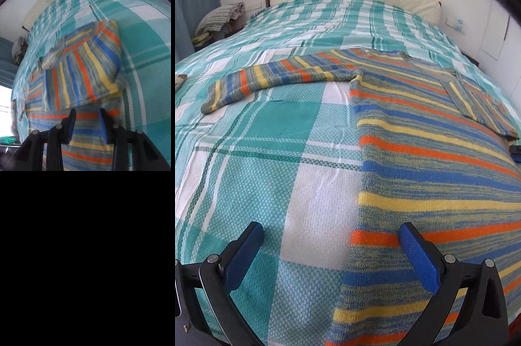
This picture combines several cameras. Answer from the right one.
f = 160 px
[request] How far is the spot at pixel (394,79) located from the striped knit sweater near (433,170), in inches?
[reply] About 6.6 inches apart.
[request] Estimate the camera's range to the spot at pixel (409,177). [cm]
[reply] I'd estimate 13.1 centimetres.
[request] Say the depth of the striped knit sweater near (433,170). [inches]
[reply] Roughly 5.4 inches from the viewpoint.
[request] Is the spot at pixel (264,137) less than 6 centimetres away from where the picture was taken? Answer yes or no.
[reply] no
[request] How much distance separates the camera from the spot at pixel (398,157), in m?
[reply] It's roughly 0.141 metres from the lens.
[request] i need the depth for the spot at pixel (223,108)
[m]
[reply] Looks like 0.167 metres.
